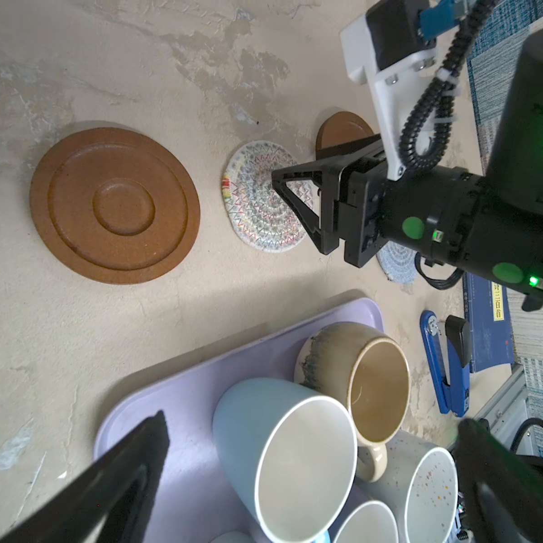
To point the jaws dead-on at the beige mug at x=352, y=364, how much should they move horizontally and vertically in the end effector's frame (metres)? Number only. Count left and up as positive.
[-0.032, -0.092]
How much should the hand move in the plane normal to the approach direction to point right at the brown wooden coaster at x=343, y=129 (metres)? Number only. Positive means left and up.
[-0.037, +0.058]
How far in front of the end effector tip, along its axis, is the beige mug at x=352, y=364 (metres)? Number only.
0.123
